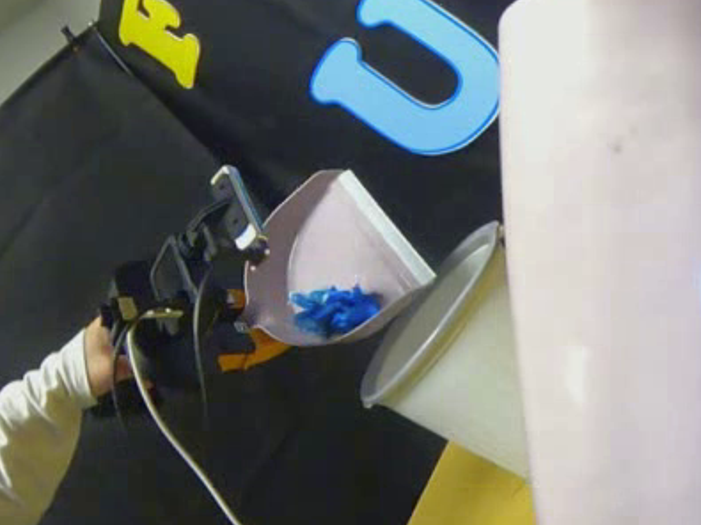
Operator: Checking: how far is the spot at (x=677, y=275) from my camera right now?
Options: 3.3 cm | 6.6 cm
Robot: 6.6 cm
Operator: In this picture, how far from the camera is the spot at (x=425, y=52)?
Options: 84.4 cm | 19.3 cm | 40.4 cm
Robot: 84.4 cm
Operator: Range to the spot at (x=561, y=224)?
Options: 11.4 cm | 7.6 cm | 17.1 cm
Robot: 7.6 cm
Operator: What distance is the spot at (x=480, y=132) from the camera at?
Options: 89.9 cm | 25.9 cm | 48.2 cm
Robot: 89.9 cm
